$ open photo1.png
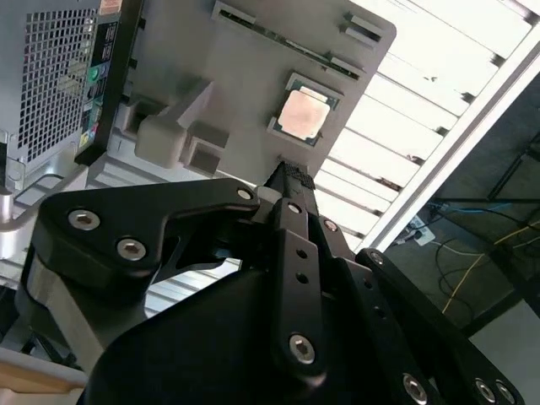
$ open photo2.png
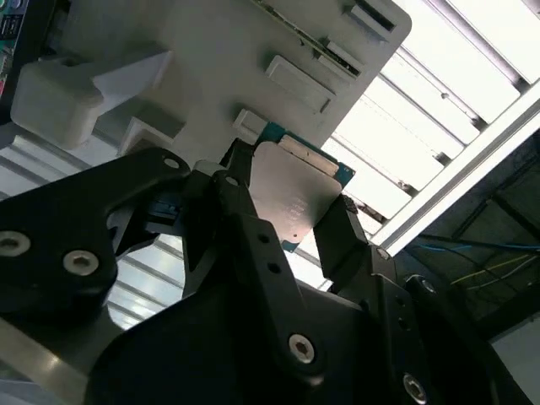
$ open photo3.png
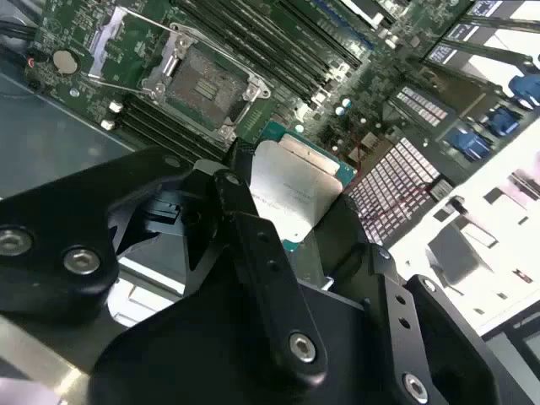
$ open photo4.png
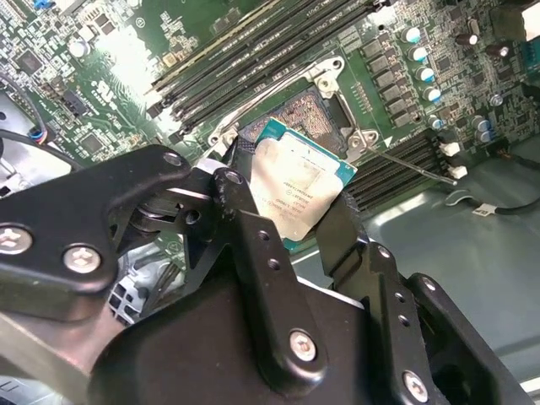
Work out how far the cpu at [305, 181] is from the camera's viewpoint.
6 inches.
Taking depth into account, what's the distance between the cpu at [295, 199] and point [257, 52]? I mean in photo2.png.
6 inches.
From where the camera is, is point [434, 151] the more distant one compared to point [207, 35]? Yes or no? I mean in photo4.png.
Yes.
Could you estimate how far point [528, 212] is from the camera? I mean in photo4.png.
8 inches.
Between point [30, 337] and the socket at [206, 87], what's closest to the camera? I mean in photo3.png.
Point [30, 337].
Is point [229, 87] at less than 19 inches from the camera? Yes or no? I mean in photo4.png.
Yes.
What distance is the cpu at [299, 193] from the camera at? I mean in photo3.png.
6 inches.
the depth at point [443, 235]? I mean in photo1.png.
55 inches.
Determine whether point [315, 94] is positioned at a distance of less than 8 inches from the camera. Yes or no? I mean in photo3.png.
No.
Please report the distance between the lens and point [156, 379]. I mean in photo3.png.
2 inches.
